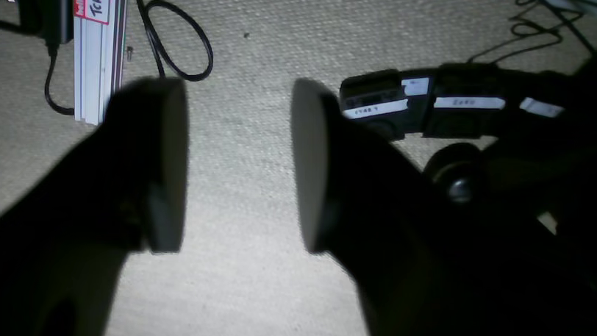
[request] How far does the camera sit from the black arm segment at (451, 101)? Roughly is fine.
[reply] 670 mm
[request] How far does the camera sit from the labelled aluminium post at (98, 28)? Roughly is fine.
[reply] 544 mm
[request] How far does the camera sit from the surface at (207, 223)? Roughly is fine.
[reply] 902 mm
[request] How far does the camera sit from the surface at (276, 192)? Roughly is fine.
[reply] 849 mm
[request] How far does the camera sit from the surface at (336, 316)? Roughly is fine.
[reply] 1139 mm
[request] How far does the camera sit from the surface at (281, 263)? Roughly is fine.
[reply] 995 mm
